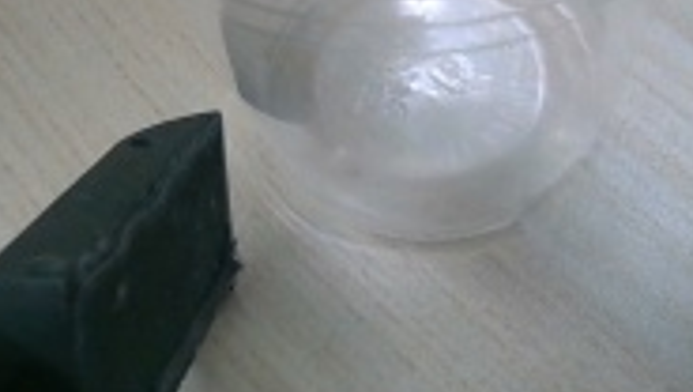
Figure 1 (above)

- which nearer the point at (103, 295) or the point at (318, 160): the point at (103, 295)
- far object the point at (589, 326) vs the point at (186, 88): the point at (186, 88)
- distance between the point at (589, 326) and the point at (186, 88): 6.5cm
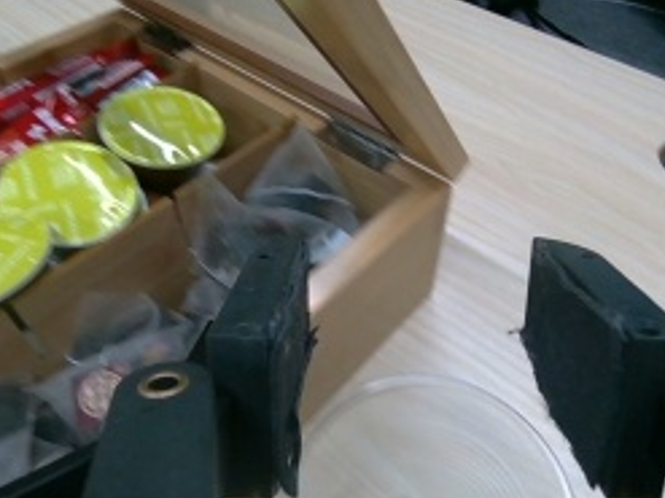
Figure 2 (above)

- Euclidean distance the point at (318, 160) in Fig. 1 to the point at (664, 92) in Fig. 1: 5.0cm
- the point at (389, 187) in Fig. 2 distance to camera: 24.6cm
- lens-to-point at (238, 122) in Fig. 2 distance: 29.7cm
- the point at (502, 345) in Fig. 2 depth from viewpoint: 27.6cm
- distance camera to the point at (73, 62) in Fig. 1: 12.5cm
